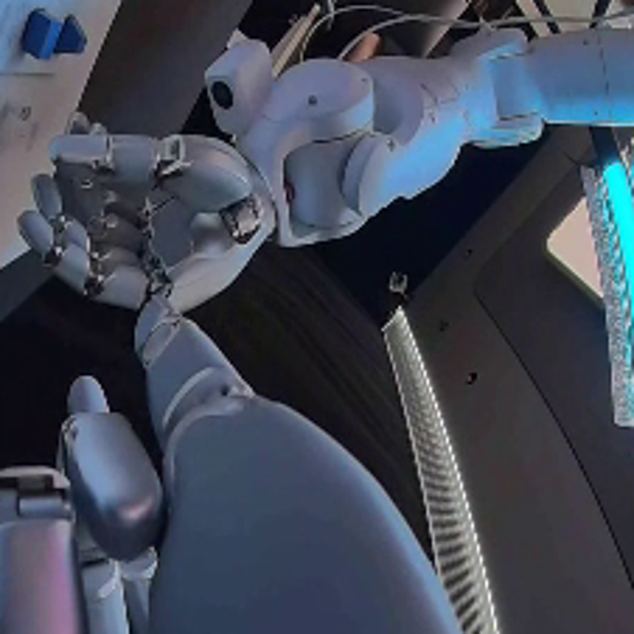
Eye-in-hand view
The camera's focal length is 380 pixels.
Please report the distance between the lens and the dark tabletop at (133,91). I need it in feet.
approx. 1.3 ft
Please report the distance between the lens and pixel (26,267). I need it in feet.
approx. 1.2 ft
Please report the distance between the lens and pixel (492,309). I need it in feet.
approx. 8.1 ft
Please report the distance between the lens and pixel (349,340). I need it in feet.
approx. 8.2 ft
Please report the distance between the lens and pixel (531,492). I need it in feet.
approx. 5.2 ft
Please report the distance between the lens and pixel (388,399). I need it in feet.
approx. 8.1 ft
